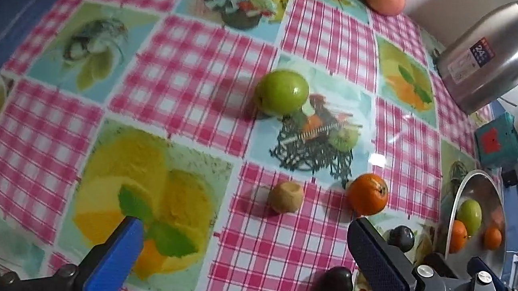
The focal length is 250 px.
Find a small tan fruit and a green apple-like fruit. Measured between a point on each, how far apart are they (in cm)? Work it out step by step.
Small tan fruit: pixel (285, 195), depth: about 17.2 cm
Green apple-like fruit: pixel (281, 92), depth: about 18.5 cm
Offset in the image plane: about 7.6 cm
Depth offset = 18.5 - 17.2 = 1.3 cm
Total distance = sqrt(offset in the image plane^2 + depth offset^2) = sqrt(7.6^2 + 1.3^2) = 7.7 cm
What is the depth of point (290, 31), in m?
0.252
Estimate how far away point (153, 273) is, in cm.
15.2
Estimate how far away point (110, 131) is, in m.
0.179
